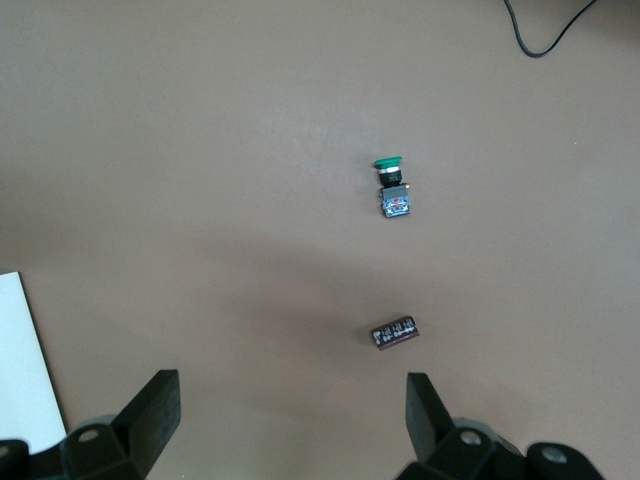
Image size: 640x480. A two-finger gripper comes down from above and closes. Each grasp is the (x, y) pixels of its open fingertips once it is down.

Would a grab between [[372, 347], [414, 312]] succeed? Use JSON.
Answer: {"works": true}

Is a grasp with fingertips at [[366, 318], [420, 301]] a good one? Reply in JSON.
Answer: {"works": false, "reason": "misses"}

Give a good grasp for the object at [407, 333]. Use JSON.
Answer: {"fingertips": [[387, 315], [400, 345]]}

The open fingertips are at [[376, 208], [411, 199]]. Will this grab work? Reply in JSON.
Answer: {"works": true}

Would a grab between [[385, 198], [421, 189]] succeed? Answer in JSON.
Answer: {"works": false, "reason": "finger_hits_object"}

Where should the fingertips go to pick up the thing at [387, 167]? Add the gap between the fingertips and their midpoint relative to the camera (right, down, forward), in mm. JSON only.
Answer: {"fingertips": [[371, 191], [412, 183]], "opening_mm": 58, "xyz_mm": [96, -75, 535]}

